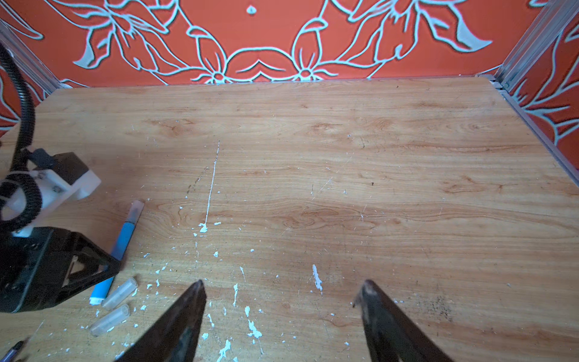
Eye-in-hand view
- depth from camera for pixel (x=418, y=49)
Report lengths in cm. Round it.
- 46cm.
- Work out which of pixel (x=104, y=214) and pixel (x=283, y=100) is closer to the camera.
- Pixel (x=104, y=214).
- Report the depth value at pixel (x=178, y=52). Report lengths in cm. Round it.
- 51cm.
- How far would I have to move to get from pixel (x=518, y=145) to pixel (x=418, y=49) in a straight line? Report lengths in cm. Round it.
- 26cm.
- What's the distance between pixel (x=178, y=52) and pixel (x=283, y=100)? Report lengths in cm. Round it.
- 30cm.
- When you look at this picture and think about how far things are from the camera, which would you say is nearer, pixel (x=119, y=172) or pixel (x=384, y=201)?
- Pixel (x=384, y=201).
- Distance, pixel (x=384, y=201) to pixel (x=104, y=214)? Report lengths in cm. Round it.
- 45cm.
